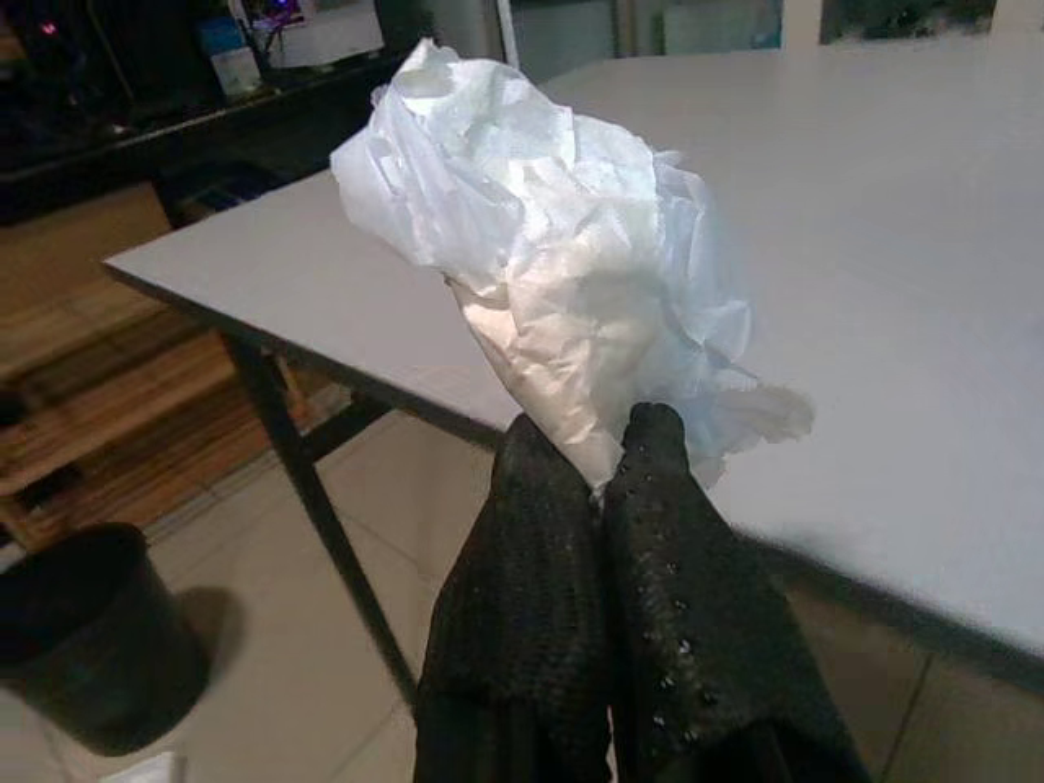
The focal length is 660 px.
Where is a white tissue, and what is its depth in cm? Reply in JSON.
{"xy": [571, 237], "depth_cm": 8.4}
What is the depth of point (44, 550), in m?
0.993
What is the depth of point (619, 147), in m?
0.092
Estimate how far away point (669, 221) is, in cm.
9.1
